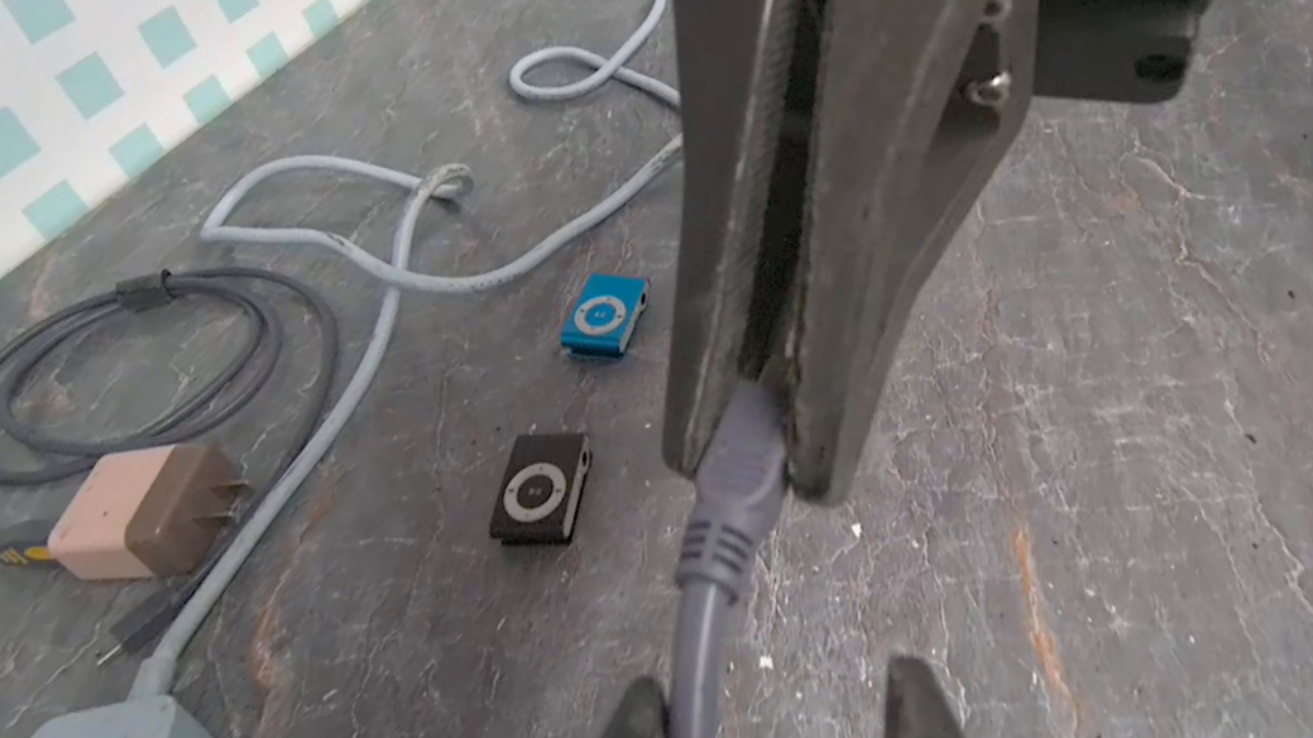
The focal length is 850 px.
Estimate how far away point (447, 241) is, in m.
0.446
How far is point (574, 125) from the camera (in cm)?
51.8
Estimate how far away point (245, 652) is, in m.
0.293
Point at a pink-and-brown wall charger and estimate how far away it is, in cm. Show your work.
Location: (143, 516)
Edges: (89, 474), (207, 553)
Size in the image = √((207 - 89)² + (553 - 474)²) = 142 px
Physical size ≈ 5.4 cm
Distance = focal length · physical size / size in the image = 850 · 5.4 / 142 = 32.3 cm
